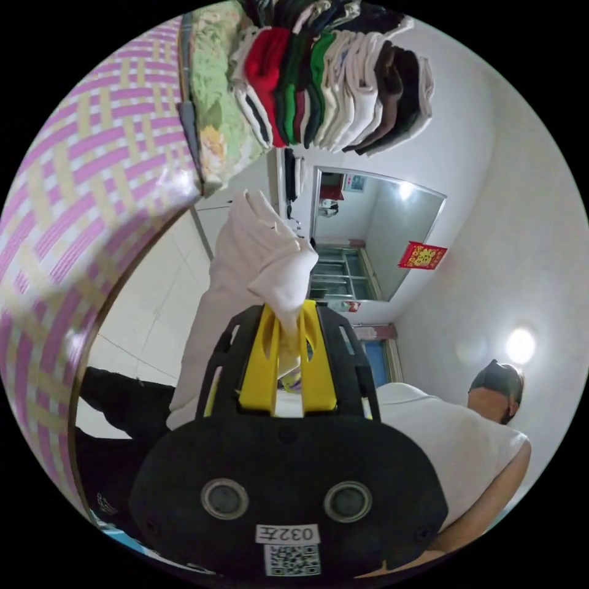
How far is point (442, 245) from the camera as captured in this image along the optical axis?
208.0 cm

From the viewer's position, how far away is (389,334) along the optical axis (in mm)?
3657

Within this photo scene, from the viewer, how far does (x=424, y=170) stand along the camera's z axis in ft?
4.159

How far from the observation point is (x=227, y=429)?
47mm
